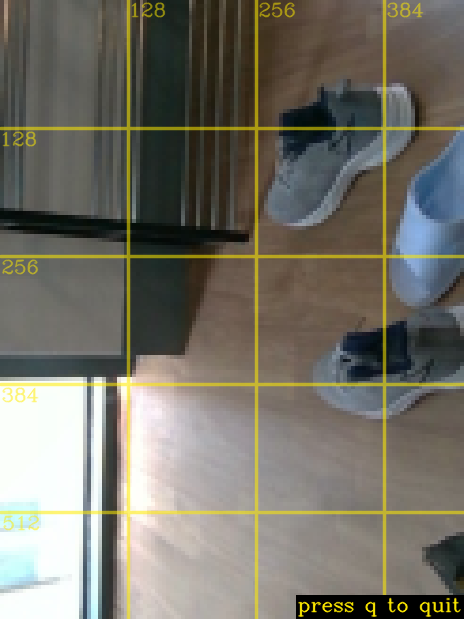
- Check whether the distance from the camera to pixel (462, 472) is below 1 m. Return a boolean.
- true
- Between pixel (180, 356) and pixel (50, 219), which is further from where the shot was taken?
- Pixel (180, 356) sits farther back.
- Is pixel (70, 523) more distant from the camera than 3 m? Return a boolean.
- false
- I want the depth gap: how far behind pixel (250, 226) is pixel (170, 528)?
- Around 0.26 m deeper.
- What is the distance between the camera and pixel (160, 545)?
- About 1.46 m from the camera.
